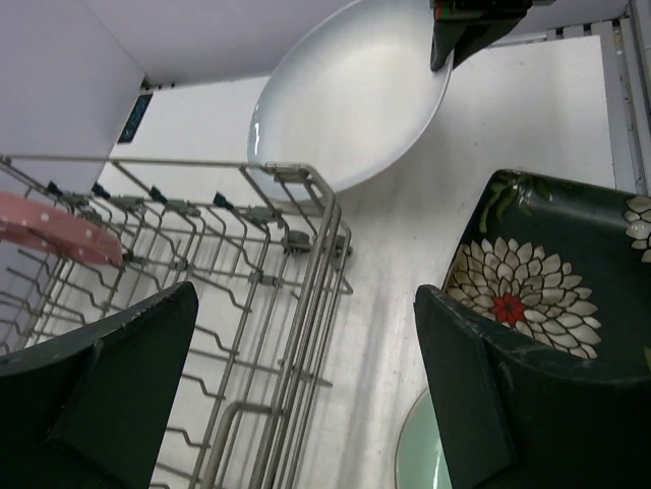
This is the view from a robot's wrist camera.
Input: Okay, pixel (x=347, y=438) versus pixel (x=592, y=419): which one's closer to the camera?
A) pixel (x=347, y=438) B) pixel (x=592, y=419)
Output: B
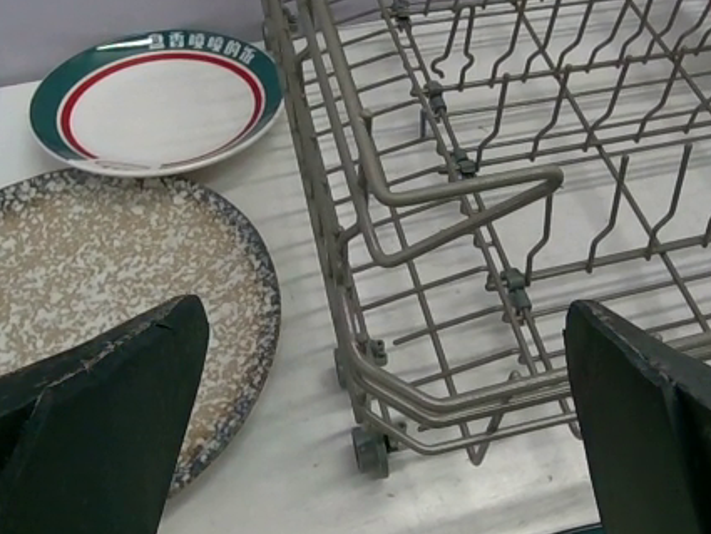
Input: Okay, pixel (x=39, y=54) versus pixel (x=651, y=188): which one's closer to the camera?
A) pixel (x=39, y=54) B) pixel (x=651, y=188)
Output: B
